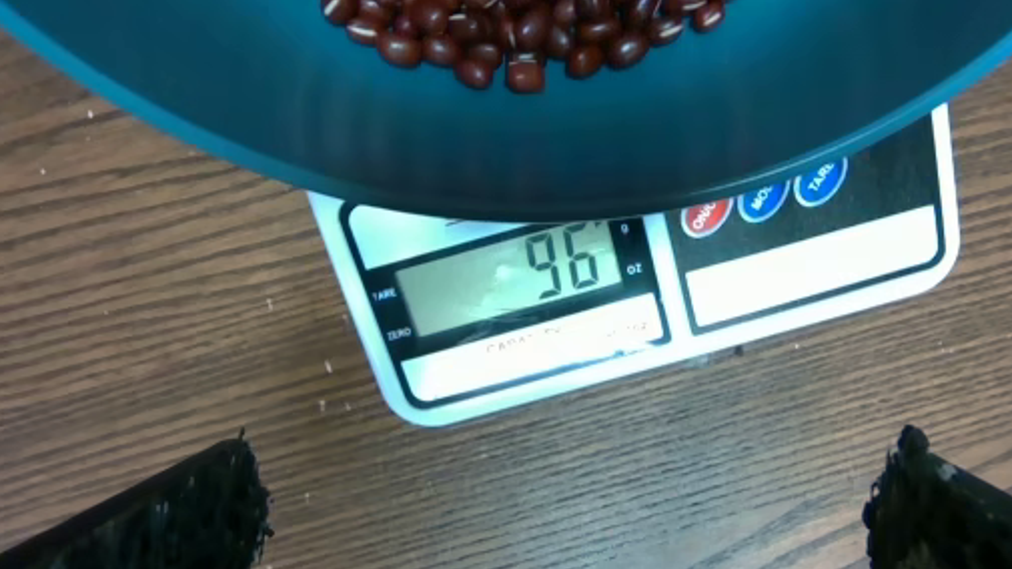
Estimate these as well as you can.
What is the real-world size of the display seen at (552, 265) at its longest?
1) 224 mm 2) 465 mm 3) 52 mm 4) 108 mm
3
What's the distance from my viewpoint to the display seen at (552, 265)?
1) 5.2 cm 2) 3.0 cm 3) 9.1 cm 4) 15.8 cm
4
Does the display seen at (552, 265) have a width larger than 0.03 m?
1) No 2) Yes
1
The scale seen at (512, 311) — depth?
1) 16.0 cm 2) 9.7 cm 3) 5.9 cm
1
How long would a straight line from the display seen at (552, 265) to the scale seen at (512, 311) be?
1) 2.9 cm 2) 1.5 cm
2
